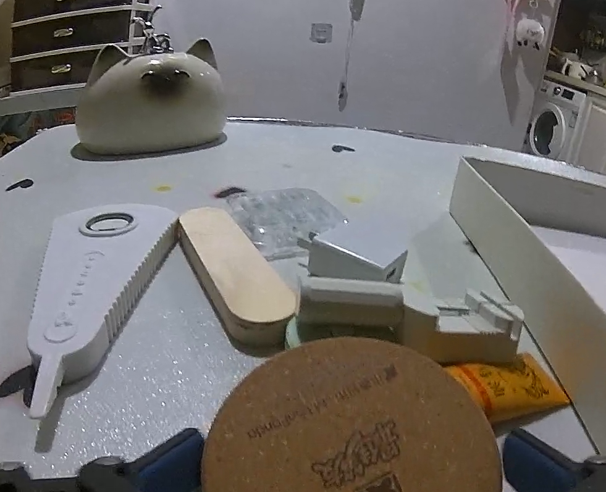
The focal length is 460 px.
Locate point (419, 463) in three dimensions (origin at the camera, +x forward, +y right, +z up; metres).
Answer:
(0.115, 0.032, -0.060)

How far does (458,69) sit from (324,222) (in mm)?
1155

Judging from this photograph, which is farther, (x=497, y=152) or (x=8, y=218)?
(x=497, y=152)

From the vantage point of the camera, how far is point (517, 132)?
134.5 centimetres

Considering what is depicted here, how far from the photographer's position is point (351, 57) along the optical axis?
1248 mm

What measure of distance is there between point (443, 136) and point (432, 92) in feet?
0.46

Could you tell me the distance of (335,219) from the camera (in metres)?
0.32

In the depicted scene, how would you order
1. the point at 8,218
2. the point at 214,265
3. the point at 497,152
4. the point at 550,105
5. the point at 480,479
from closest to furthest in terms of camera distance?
the point at 480,479, the point at 214,265, the point at 8,218, the point at 497,152, the point at 550,105

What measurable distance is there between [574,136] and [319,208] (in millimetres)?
2930

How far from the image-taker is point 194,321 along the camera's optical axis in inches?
9.14

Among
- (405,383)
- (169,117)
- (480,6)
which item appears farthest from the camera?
(480,6)

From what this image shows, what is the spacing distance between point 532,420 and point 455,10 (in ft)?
4.26

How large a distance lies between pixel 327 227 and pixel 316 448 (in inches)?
8.13

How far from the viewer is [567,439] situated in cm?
17.1

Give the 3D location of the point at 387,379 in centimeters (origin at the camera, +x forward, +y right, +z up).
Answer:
(13.3, 2.5, -4.0)

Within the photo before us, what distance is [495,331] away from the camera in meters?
0.20

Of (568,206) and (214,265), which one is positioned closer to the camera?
(214,265)

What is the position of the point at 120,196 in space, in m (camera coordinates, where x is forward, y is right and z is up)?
(0.377, -0.157, 0.047)

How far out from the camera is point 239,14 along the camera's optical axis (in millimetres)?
1179

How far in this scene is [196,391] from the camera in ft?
0.62

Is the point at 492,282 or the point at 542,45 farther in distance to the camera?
the point at 542,45

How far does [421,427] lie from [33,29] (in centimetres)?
125.1

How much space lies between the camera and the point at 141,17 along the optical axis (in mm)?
1061
